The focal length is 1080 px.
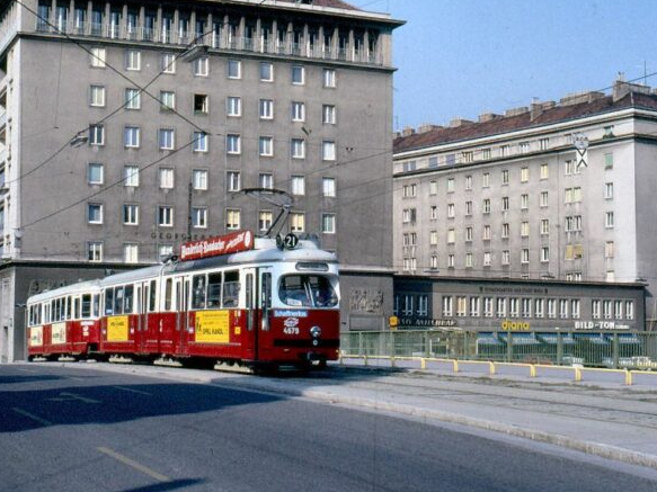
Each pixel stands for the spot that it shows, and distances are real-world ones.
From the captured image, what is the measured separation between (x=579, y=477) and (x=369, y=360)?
32.1 m

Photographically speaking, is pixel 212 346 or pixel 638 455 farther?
pixel 212 346

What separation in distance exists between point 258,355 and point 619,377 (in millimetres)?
9455

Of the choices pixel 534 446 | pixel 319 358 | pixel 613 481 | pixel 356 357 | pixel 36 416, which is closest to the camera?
pixel 613 481

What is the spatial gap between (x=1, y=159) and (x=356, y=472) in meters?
70.6

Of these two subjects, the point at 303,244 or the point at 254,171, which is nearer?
the point at 303,244

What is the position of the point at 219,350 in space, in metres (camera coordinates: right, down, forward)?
(-2.95, 2.83, 29.16)

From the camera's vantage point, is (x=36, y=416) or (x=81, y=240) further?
(x=81, y=240)

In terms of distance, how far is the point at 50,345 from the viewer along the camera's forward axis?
48.1 m

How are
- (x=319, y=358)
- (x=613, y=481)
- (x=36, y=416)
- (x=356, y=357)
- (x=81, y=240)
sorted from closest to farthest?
(x=613, y=481) → (x=36, y=416) → (x=319, y=358) → (x=356, y=357) → (x=81, y=240)

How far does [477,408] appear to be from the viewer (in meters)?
17.7

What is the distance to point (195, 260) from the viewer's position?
31.4 m

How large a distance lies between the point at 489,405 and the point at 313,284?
9.73 meters

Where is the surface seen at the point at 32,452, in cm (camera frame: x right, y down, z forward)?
(-332, 231, 1208)

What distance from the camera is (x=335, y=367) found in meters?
35.3

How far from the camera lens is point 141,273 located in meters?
36.3

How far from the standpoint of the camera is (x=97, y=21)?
7241 cm

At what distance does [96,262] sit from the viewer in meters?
70.1

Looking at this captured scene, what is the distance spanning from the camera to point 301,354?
27.4m

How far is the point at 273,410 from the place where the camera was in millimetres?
17583

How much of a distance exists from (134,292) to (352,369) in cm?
822

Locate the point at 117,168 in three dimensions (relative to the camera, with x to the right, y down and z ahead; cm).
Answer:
(-1405, -519, 7219)

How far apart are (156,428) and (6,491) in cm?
496
